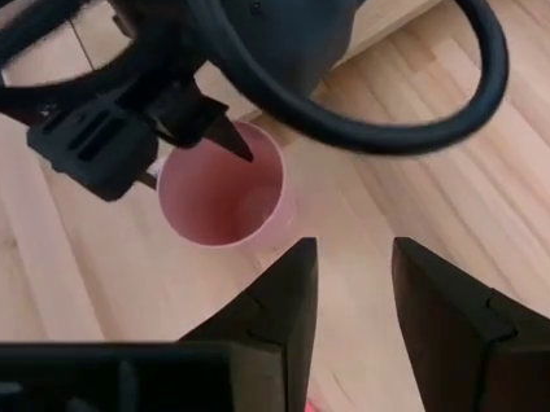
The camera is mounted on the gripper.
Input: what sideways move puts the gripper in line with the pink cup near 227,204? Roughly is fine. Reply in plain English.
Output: About 3 in to the left, I think.
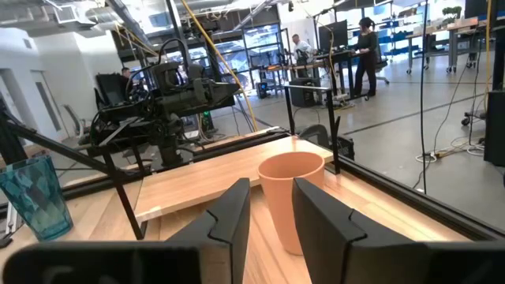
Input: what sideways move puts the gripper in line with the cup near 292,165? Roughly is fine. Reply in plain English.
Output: About 2 in to the right, I think.
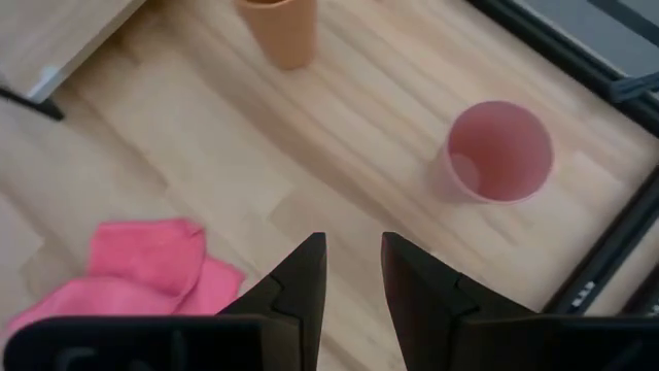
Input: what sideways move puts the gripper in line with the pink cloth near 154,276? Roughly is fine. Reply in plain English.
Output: About 7 in to the left, I think.
